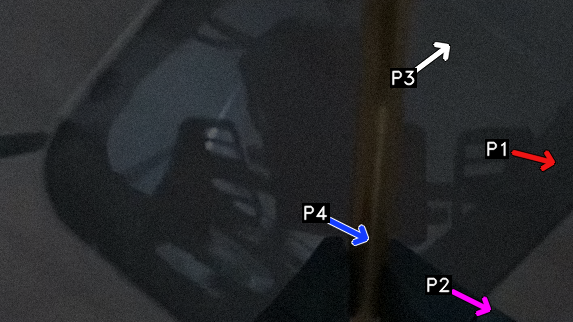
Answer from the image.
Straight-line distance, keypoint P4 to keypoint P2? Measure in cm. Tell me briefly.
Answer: Best guess: 3.3cm.
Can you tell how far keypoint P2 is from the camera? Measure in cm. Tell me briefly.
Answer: Somewhere near 7.2cm.
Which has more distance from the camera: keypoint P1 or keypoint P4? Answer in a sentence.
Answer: That's keypoint P1.
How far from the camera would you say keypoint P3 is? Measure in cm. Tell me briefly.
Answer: 13.6cm.
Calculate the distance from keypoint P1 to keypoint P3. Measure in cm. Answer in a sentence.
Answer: They're about 4.2cm apart.
